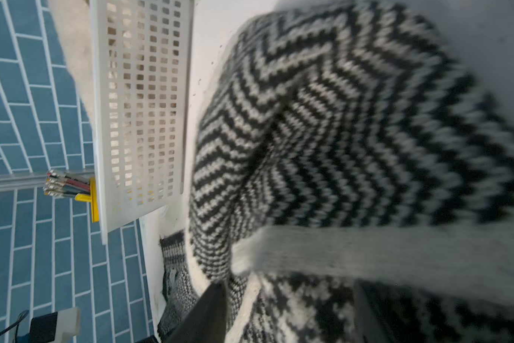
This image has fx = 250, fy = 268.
Distance, please: fingertips to the white basket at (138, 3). Use mm. Just the number.
Answer:
302
